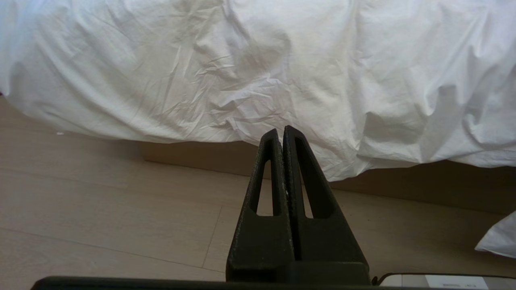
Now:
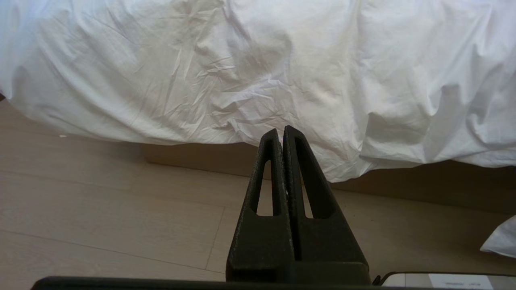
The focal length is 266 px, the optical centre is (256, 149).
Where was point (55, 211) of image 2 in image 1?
[51, 209]
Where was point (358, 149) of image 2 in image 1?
[356, 148]
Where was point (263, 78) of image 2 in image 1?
[261, 77]
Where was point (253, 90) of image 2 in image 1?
[252, 88]
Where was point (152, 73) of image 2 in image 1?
[151, 71]
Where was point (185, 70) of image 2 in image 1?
[184, 68]
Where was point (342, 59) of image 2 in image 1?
[340, 59]
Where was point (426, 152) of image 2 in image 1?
[422, 152]
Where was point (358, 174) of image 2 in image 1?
[356, 173]
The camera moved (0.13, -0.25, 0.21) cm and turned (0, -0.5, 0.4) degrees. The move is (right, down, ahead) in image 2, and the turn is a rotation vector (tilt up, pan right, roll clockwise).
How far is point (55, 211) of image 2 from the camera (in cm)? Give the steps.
In image 1: (51, 209)
Lens distortion: small
Corrected for the turn = (51, 209) rotated by (0, 0.5, -0.4) degrees = (55, 210)
Shift in y = 210 - 211 = -1 px, too small to triangulate
Depth ≈ 85.1 cm
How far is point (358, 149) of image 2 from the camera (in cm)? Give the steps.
In image 1: (356, 148)
Lens distortion: small
Corrected for the turn = (356, 148) rotated by (0, 0.5, -0.4) degrees = (359, 147)
Shift in y = 147 - 149 = -2 px, too small to triangulate
Depth ≈ 45.5 cm
